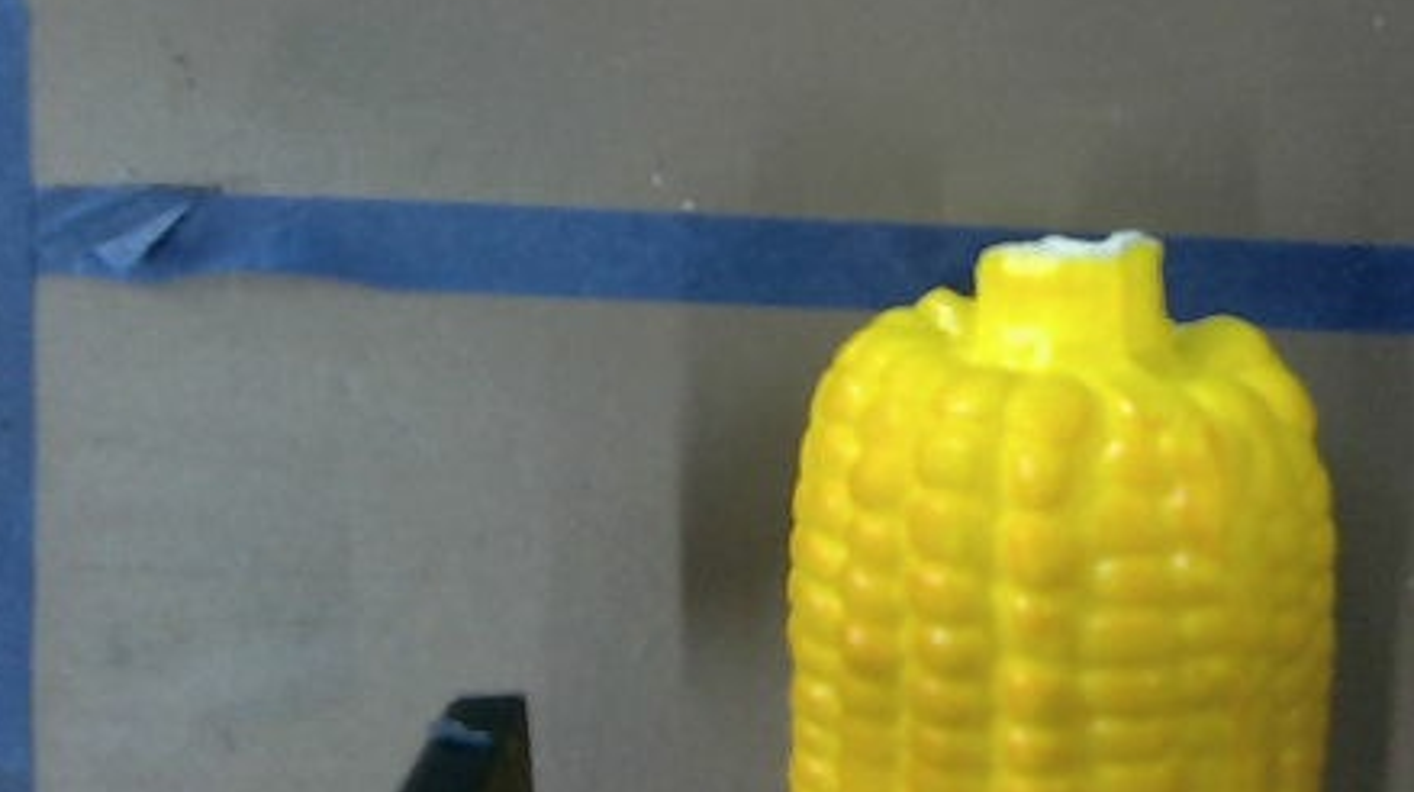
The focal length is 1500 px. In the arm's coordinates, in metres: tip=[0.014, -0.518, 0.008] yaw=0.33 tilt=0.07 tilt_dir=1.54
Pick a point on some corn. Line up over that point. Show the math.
Corn: pixel (1064, 536)
Where the gripper would land: (971, 723)
Offset right in the image ≈ 0.005 m
Offset up in the image ≈ 0.031 m
Image right, in the arm's axes = (cos(yaw), sin(yaw)) = (cos(0.33), sin(0.33)) = (0.946, 0.324)
Image up, in the arm's axes = (-sin(yaw), cos(yaw)) = (-0.324, 0.946)
Move = offset right × image right + offset up × image up = 0.005 × (0.946, 0.324) + 0.031 × (-0.324, 0.946) = (-0.005, 0.031) m
Target = tip + move = (0.014, -0.518) + (-0.005, 0.031) = (0.009, -0.487) m
Distance to move = √((-0.005)² + 0.031²) = 0.031 m
Lined up before moving (within 0.02 m)? 0.031 ≥ 0.02, so no
